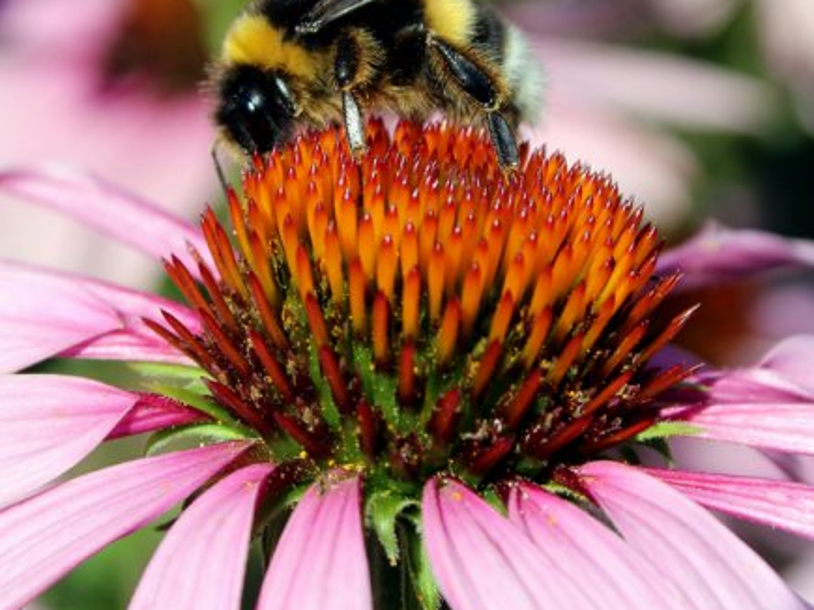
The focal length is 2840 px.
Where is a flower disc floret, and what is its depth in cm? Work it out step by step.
Position in the image: (427, 307)
Endpoints: (176, 285), (678, 330)
Apparent span = sqrt((678 - 176)^2 + (330 - 285)^2) = 504 px
Physical span: about 2.6 cm
Distance = focal length * physical span / apparent span = 2840 * 2.6 / 504 = 14.7 cm
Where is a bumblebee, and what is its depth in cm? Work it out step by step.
Position in the image: (375, 53)
Endpoints: (214, 64), (528, 49)
Apparent span = sqrt((528 - 214)^2 + (64 - 49)^2) = 314 px
Physical span: about 1.8 cm
Distance = focal length * physical span / apparent span = 2840 * 1.8 / 314 = 16.3 cm
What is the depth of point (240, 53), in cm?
16.3
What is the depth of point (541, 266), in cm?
14.5
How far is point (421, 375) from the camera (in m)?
0.14
